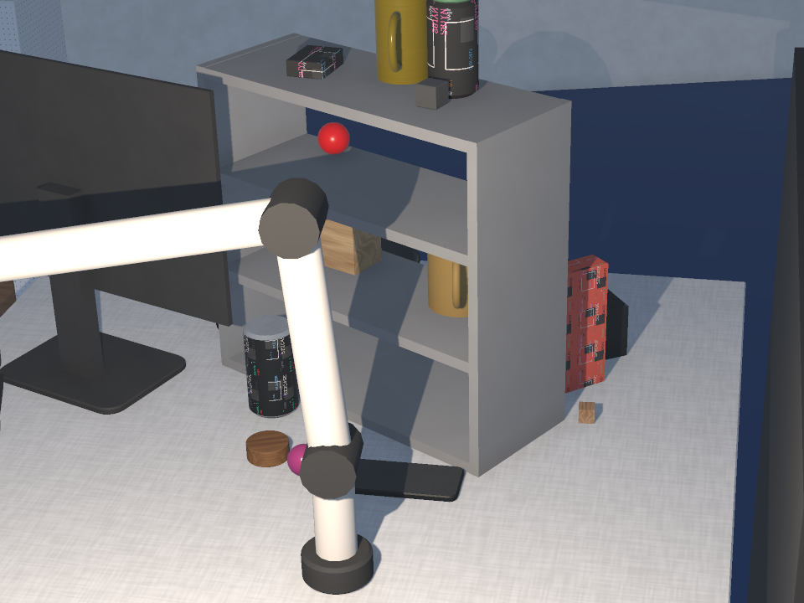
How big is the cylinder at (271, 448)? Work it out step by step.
Real size ≈ 5.3 cm
Edges: (246, 448), (289, 448)
Size in pixels = 289 - 246 = 43 px
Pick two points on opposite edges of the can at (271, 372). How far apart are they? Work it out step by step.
Real size ≈ 13.2 cm
Edges: (266, 316), (275, 417)
Size in pixels = sqrt((275 - 266)^2 + (417 - 316)^2) = 101 px
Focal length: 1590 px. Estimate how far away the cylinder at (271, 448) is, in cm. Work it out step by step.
Depth = focal length * real size / size in pixels = 1590 * 5.3 / 43 = 196.0 cm
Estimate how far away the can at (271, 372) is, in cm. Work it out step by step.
Depth = focal length * real size / size in pixels = 1590 * 13.2 / 101 = 207.8 cm
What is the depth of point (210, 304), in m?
2.022
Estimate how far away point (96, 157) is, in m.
2.028
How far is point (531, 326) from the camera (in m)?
1.933
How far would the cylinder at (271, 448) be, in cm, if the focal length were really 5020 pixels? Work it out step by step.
Depth = focal length * real size / size in pixels = 5020 * 5.3 / 43 = 618.7 cm
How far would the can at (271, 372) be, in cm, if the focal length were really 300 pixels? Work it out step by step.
Depth = focal length * real size / size in pixels = 300 * 13.2 / 101 = 39.2 cm
